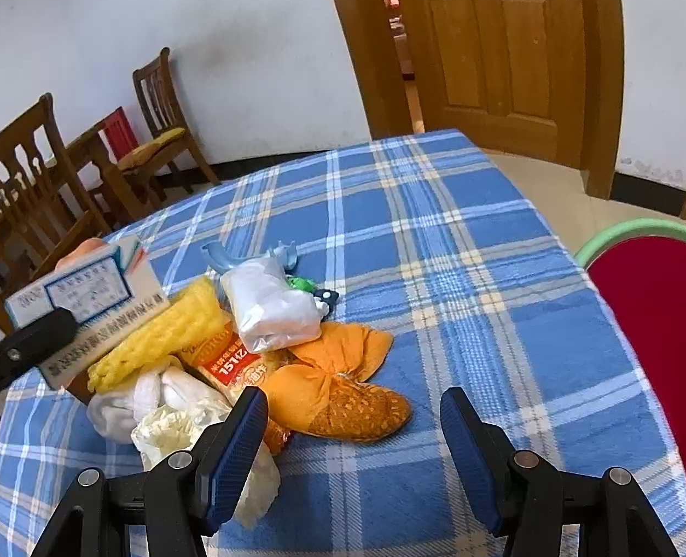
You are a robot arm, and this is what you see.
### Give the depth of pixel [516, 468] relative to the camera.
roughly 6.5 cm

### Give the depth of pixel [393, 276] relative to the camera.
roughly 20.0 cm

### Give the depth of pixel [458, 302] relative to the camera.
roughly 17.3 cm

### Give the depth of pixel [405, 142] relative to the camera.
roughly 34.5 cm

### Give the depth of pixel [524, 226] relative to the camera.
roughly 20.4 cm

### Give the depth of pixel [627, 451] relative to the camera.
roughly 9.0 cm

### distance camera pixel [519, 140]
roughly 125.7 cm

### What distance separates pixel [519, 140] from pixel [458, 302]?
roughly 144.1 cm

